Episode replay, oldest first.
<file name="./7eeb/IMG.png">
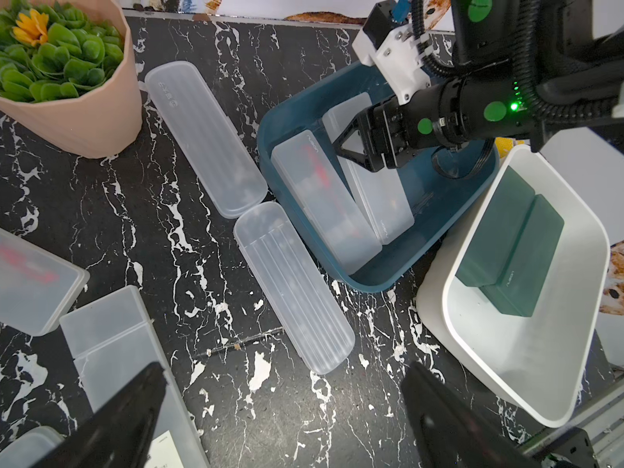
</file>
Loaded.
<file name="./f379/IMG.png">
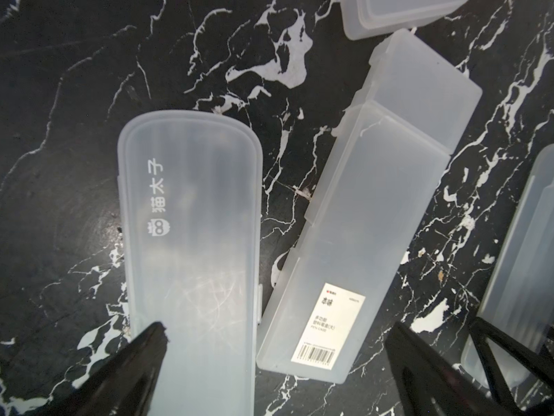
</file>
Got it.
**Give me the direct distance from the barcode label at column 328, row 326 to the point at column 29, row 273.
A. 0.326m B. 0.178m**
B.

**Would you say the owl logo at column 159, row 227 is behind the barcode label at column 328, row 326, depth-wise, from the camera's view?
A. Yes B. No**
B.

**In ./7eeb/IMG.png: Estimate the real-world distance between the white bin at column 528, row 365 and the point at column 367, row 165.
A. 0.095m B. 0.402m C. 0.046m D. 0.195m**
B.

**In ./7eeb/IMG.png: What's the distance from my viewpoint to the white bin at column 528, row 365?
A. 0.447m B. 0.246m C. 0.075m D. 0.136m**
A.

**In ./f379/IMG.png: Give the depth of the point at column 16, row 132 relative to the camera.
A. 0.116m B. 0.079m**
A.

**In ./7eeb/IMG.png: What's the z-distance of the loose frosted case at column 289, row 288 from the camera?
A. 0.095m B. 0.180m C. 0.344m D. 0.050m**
C.

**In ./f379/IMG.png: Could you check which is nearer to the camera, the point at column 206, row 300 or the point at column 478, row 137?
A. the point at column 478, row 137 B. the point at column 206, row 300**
B.

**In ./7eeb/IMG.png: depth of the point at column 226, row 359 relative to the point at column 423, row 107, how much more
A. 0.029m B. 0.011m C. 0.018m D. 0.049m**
D.

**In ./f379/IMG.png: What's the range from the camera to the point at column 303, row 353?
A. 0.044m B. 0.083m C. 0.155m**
C.

